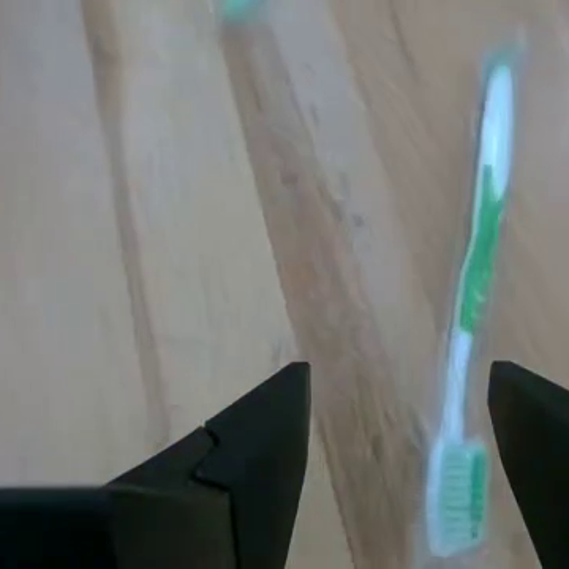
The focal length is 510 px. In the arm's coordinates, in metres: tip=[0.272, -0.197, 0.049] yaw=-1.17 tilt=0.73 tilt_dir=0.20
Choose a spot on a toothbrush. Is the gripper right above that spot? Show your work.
Toothbrush: pixel (457, 473)
Spot straight below the gripper: (355, 410)
Error right in the picture ≈ 0.031 m
Error up in the picture ≈ -0.019 m
Picture right, in the arm's axes = (cos(yaw), sin(yaw)) = (cos(-1.17), sin(-1.17)) = (0.390, -0.921)
Picture up, in the arm's axes = (-sin(yaw), cos(yaw)) = (0.921, 0.390)
Move = error right × picture right + error up × picture up = 0.031 × (0.390, -0.921) + (-0.019) × (0.921, 0.390) = (-0.005, -0.036) m
Target = tip + move = (0.272, -0.197) + (-0.005, -0.036) = (0.267, -0.233) m
Length of the move = √((-0.005)² + (-0.036)²) = 0.036 m
Lined up (within 0.02 m)? 0.036 ≥ 0.02, so no
